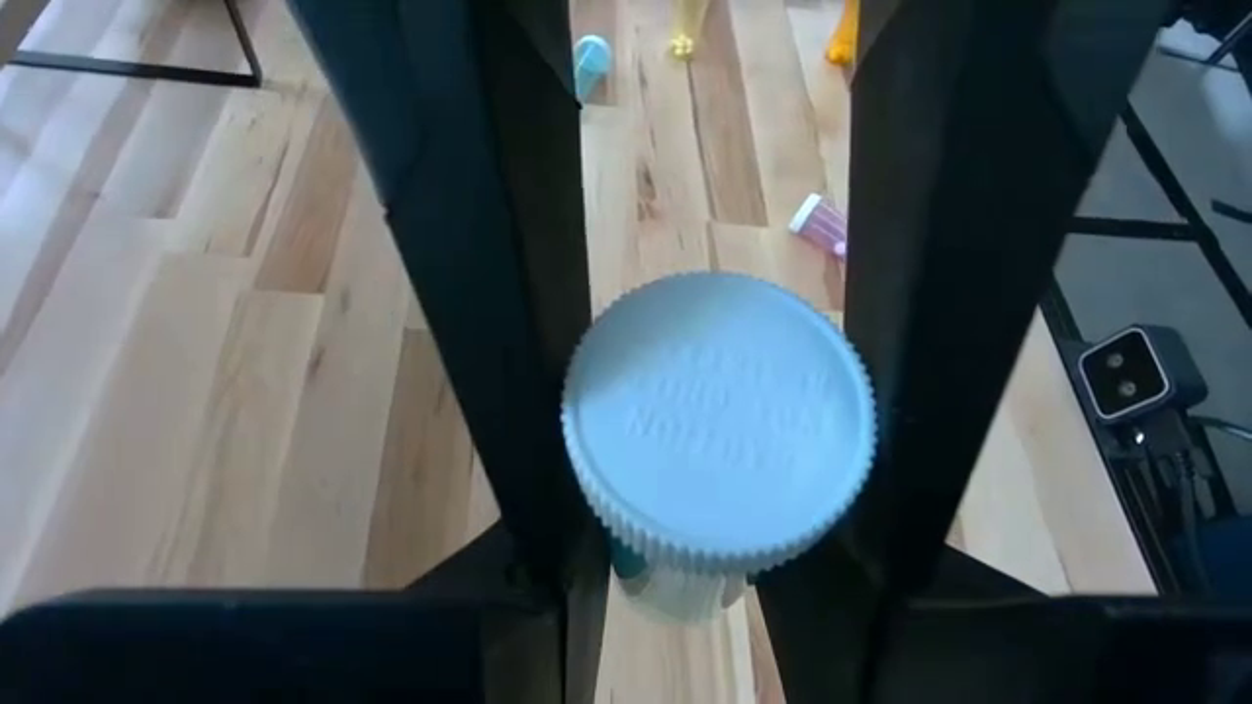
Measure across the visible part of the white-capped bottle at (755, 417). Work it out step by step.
Actual size ≈ 3.1 cm
Opposite edges: (581, 491), (866, 371)
Apparent size = √((866 - 581)² + (491 - 371)²) = 309 px
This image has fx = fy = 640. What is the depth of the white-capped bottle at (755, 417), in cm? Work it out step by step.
Depth = focal length × actual size / apparent size = 640 × 3.1 / 309 = 6.4 cm
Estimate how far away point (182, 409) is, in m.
0.302
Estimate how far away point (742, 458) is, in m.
0.060
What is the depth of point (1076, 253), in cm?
164.4
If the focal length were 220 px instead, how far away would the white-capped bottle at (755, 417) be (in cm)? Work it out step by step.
Depth = focal length × actual size / apparent size = 220 × 3.1 / 309 = 2.2 cm
